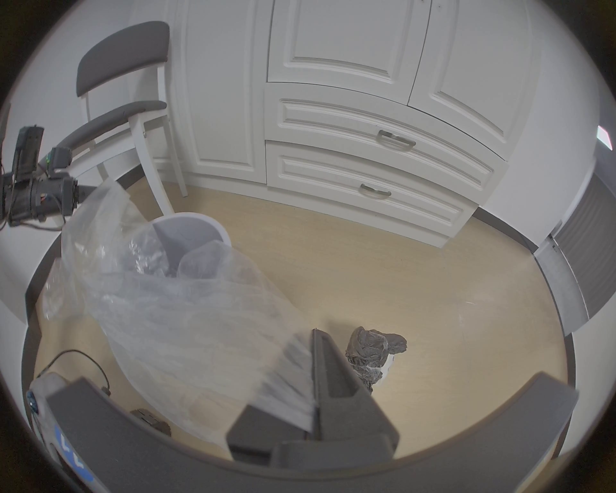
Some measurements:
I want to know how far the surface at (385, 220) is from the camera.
Maybe 61.2 cm.

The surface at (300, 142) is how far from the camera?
46.4 cm, roughly.

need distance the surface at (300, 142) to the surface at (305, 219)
Roughly 27.8 cm.

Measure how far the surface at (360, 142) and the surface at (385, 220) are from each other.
My estimate is 31.5 cm.

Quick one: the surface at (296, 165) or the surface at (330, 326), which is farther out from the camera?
The surface at (296, 165), it's more distant.

